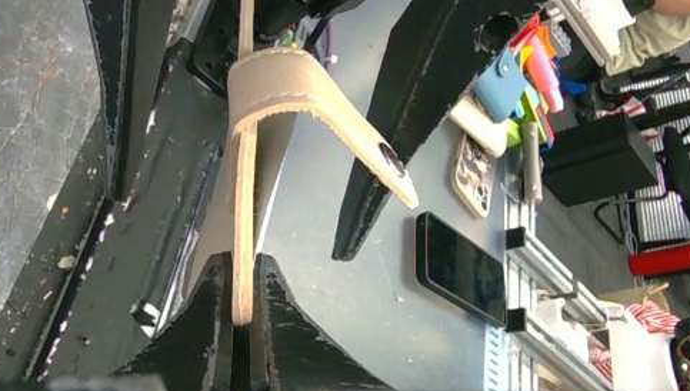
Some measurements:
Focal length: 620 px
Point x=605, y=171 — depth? 3.178 m.
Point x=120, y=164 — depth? 0.165 m.
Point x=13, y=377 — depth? 0.315 m.
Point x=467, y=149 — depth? 0.795 m.
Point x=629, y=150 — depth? 3.072 m.
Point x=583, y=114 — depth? 3.657 m.
